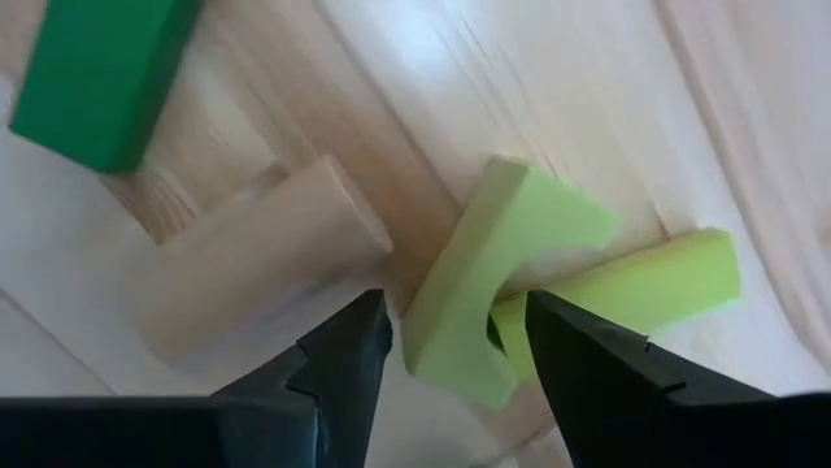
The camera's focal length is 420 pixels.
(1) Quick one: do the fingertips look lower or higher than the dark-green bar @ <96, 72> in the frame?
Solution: The fingertips are lower in the frame.
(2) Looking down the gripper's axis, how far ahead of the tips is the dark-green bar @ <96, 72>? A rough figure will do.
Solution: 0.01 meters forward.
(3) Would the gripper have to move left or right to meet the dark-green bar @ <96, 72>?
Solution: Should be left.
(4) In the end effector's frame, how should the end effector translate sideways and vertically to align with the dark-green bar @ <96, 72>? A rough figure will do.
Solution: Go 0.09 meters left and 0.06 meters up.
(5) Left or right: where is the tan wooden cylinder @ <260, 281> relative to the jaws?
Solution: I'd say left.
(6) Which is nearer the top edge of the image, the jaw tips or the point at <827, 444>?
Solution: The jaw tips are closer to the top edge than the point at <827, 444>.
